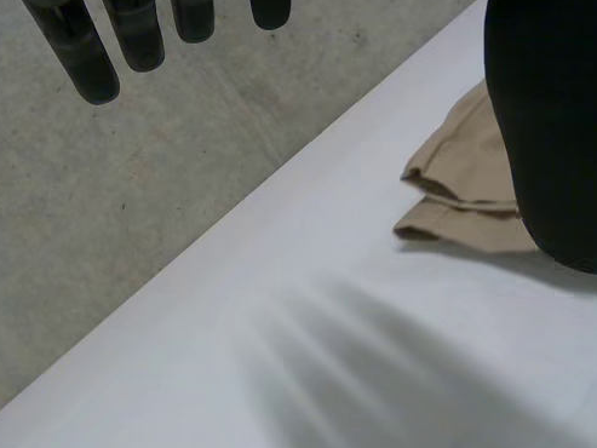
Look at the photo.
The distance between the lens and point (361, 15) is 703 mm.
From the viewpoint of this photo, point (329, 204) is 454 mm away.
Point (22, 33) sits 544 mm from the camera.
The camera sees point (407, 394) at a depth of 225 mm.
